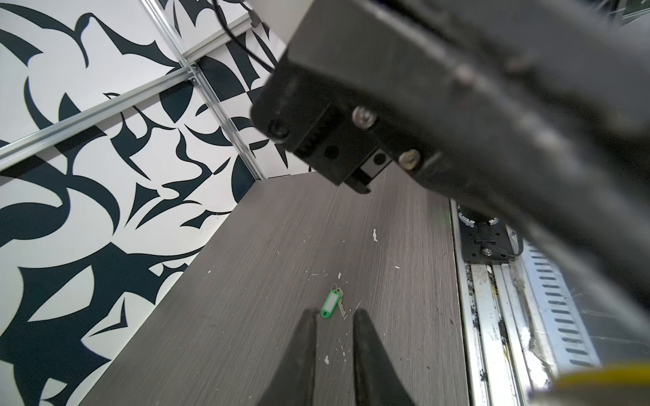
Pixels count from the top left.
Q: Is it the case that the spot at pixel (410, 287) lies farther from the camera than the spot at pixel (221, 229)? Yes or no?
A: No.
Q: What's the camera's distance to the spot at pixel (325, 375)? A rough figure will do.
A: ~6 centimeters.
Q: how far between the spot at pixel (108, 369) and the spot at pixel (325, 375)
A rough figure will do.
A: ~74 centimeters.
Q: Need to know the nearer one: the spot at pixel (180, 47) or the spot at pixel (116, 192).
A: The spot at pixel (116, 192).
